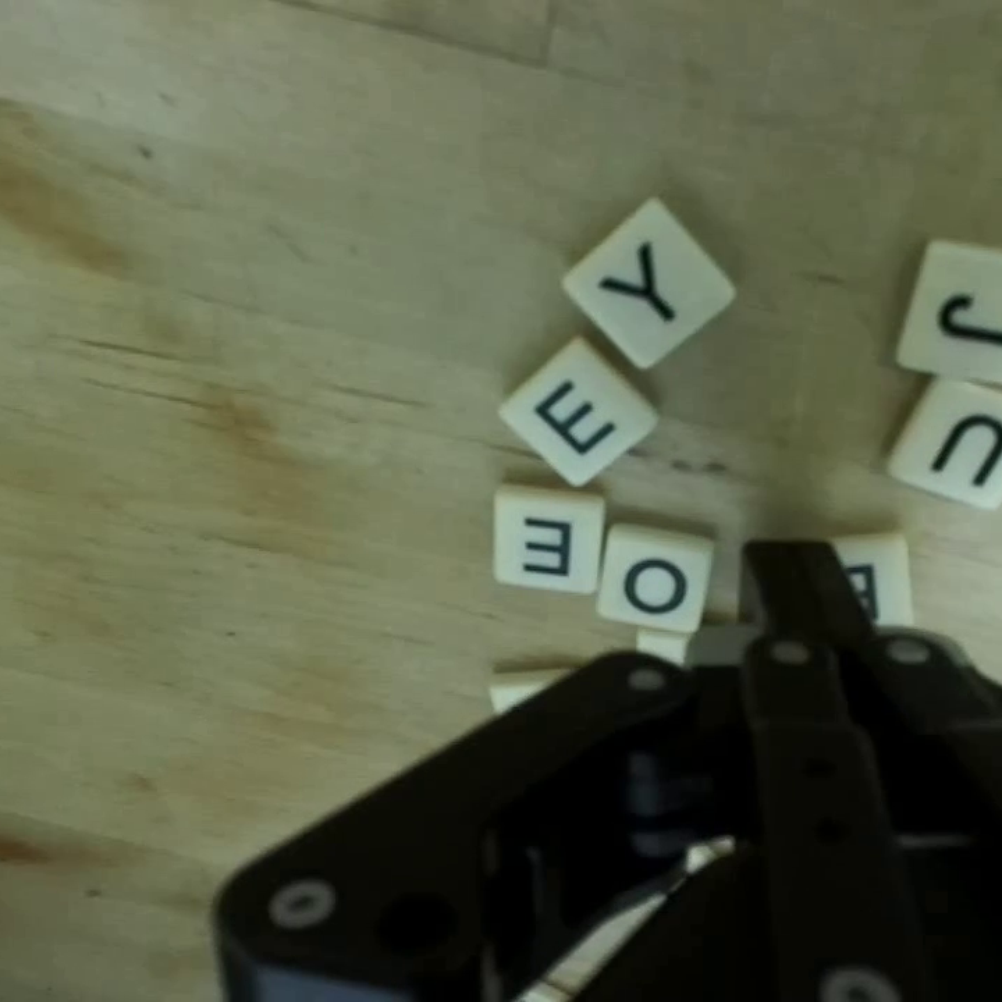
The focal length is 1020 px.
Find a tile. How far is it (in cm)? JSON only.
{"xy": [650, 287], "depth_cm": 14.9}
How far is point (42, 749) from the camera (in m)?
0.224
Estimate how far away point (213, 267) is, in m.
0.160
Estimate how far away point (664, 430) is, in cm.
16.5
